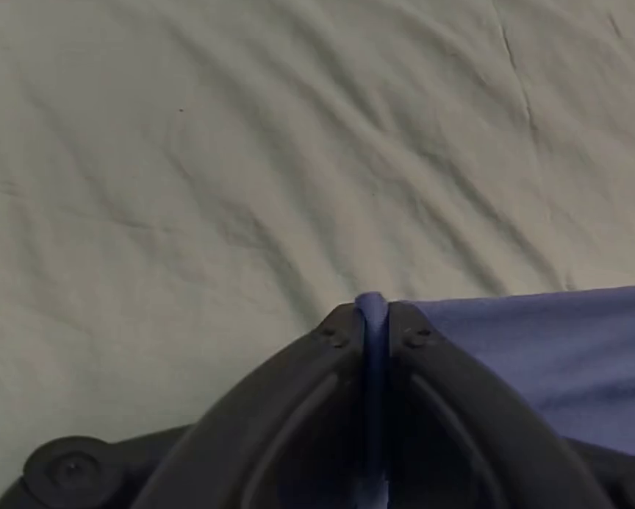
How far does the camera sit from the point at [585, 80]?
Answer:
The camera is 218 mm from the point at [585, 80].
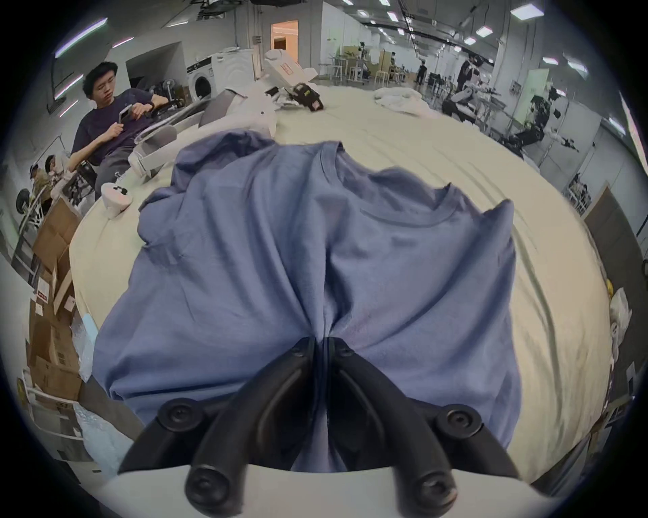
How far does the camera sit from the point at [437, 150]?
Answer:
The camera is 292 mm from the point at [437, 150].
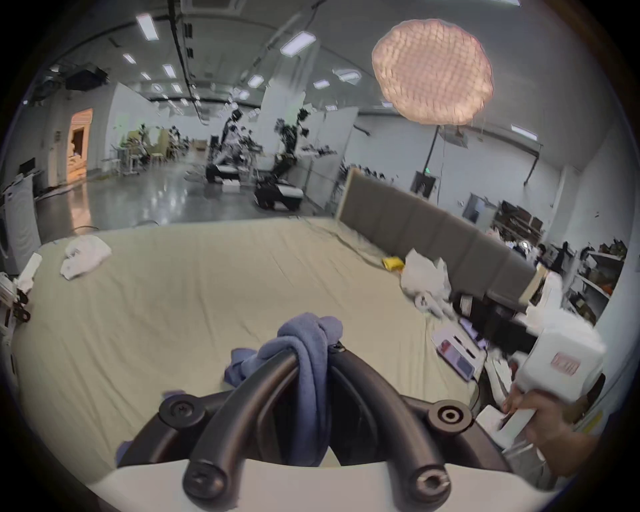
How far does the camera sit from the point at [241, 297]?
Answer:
The camera is 465 mm from the point at [241, 297].
